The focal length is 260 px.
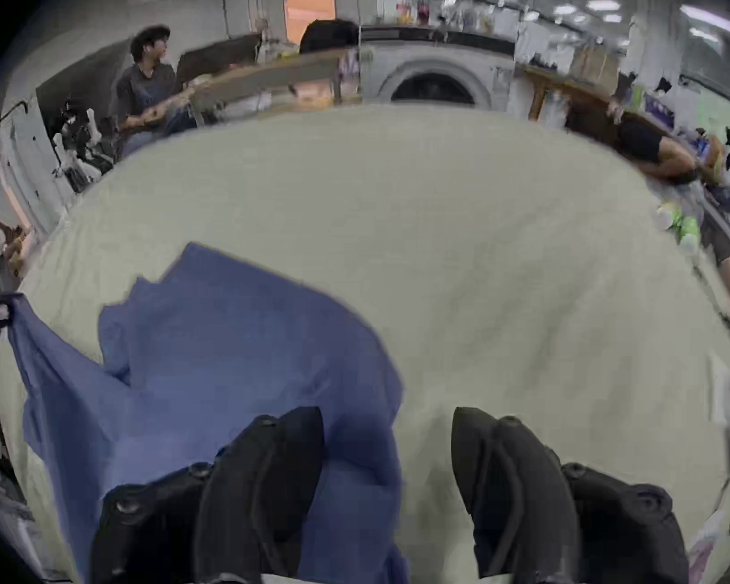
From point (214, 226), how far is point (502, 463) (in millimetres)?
306

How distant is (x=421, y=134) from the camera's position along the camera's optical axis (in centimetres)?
38.3

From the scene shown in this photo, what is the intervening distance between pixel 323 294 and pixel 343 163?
0.719ft

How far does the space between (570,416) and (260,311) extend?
0.211m

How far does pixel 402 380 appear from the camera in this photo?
13.7 cm

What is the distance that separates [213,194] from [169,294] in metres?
0.182

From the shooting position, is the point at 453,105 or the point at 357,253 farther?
the point at 453,105

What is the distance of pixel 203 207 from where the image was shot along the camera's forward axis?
27.8 cm

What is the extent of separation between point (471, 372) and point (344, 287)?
0.102m

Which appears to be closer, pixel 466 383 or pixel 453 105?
pixel 466 383

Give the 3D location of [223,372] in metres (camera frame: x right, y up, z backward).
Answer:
(-0.085, -0.047, -0.132)

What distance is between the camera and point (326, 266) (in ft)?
0.639

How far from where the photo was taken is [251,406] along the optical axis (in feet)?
0.396

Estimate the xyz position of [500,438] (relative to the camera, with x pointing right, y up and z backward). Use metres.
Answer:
(0.044, -0.048, -0.067)

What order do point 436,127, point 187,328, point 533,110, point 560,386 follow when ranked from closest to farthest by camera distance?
point 560,386 → point 187,328 → point 436,127 → point 533,110

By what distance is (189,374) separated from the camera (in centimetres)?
13.9

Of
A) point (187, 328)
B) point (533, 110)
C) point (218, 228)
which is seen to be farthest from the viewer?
point (533, 110)

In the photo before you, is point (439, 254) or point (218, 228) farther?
point (218, 228)

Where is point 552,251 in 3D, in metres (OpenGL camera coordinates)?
(0.170, 0.039, -0.191)

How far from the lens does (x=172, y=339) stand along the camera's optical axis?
15.6 centimetres

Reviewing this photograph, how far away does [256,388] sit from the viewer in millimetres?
127

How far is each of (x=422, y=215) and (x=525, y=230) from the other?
4.03 inches

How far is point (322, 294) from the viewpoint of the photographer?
17.4cm
